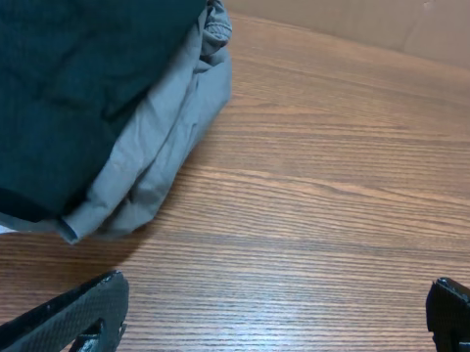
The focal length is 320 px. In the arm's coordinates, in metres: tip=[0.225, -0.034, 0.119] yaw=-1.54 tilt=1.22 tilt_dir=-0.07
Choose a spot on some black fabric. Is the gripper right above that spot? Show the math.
Black fabric: at (67, 57)
Spot straight below the gripper: below the picture
Offset right in the picture ≈ -0.100 m
Offset up in the picture ≈ 0.096 m
Picture right, in the arm's axes = (cos(yaw), sin(yaw)) = (cos(-1.54), sin(-1.54)) = (0.031, -1.000)
Picture up, in the arm's axes = (-sin(yaw), cos(yaw)) = (1.000, 0.031)
Move = offset right * picture right + offset up * picture up = -0.100 * (0.031, -1.000) + 0.096 * (1.000, 0.031) = (0.093, 0.103) m
Goal = tip + move = (0.225, -0.034) + (0.093, 0.103) = (0.318, 0.069) m
Length of the move = sqrt(0.093^2 + 0.103^2) = 0.139 m
Lined up (within 0.02 m)? 0.139 >= 0.02, so no
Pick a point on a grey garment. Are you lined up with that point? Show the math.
Grey garment: at (179, 108)
Spot straight below the gripper: below the picture
Offset right in the picture ≈ -0.054 m
Offset up in the picture ≈ 0.128 m
Picture right, in the arm's axes = (cos(yaw), sin(yaw)) = (cos(-1.54), sin(-1.54)) = (0.031, -1.000)
Picture up, in the arm's axes = (-sin(yaw), cos(yaw)) = (1.000, 0.031)
Move = offset right * picture right + offset up * picture up = -0.054 * (0.031, -1.000) + 0.128 * (1.000, 0.031) = (0.126, 0.058) m
Goal = tip + move = (0.225, -0.034) + (0.126, 0.058) = (0.351, 0.024) m
Length of the move = sqrt(0.126^2 + 0.058^2) = 0.139 m
Lined up (within 0.02 m)? 0.139 >= 0.02, so no
